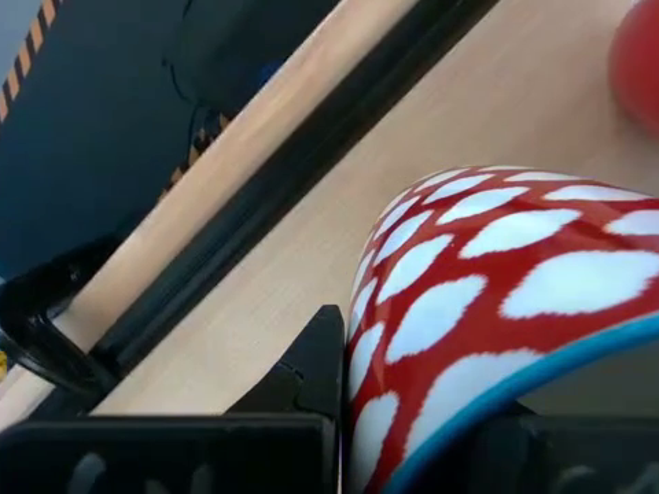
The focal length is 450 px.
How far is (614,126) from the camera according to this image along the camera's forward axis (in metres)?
0.165

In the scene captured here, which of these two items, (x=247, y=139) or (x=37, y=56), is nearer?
(x=247, y=139)

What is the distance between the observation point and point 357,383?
7.5 centimetres

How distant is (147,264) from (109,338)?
4.5 cm

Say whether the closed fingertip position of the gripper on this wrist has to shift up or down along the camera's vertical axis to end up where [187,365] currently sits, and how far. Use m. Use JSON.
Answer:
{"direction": "down", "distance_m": 0.034}

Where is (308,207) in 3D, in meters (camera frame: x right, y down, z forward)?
(-0.009, -0.016, 0.180)

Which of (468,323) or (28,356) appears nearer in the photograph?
(468,323)

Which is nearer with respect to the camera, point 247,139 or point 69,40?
point 247,139

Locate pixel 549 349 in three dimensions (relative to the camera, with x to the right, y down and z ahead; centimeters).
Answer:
(2.6, 1.2, 5.4)

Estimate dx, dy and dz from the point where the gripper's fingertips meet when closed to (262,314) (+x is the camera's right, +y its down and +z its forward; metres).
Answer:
(-0.036, 0.009, 0.082)

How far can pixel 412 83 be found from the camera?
0.170m

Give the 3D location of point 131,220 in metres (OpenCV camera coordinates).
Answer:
(-0.488, -0.066, 1.078)

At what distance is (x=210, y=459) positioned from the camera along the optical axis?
35 millimetres

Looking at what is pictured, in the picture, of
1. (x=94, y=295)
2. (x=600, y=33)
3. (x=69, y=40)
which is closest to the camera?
(x=600, y=33)

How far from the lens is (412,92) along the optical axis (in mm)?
166

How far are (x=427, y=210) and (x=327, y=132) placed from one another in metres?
0.095

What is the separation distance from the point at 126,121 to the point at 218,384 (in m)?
0.990

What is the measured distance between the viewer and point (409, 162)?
0.563 feet

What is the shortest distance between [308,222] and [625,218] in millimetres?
124

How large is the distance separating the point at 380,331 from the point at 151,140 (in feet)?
3.526

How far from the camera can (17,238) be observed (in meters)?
1.118

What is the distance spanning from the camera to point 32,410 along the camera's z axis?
24.3cm

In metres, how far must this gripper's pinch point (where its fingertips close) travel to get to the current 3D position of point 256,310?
0.090

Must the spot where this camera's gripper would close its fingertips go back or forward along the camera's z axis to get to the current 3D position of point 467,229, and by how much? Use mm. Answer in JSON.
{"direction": "back", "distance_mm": 27}

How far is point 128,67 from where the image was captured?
0.995 m

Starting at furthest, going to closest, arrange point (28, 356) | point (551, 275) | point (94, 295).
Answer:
point (94, 295) → point (28, 356) → point (551, 275)

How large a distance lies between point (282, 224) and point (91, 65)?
3.477ft
